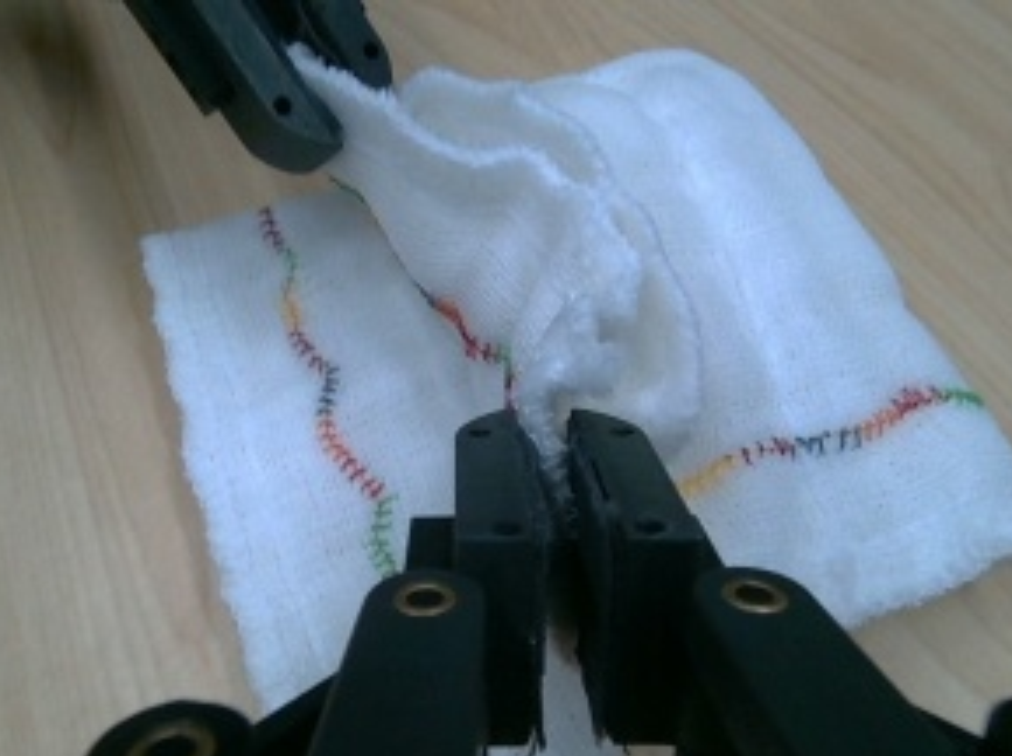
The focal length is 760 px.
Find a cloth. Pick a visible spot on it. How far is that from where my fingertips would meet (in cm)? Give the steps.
Where the fingertips would meet: pixel (542, 464), depth ~ 11.2 cm
Cloth: pixel (583, 243), depth ~ 10.4 cm
Forward = object depth - fingertip depth = 10.4 - 11.2 = -0.8 cm
Right of the fingertips ~ 0.5 cm
Down from the fingertips ~ -3.1 cm
Total distance = sqrt(forward**2 + right**2 + down**2) = sqrt((-0.8)**2 + 0.5**2 + (-3.1)**2) = 3.2 cm
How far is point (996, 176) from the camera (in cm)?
20.9
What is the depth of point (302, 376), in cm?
15.7
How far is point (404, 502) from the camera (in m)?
0.14
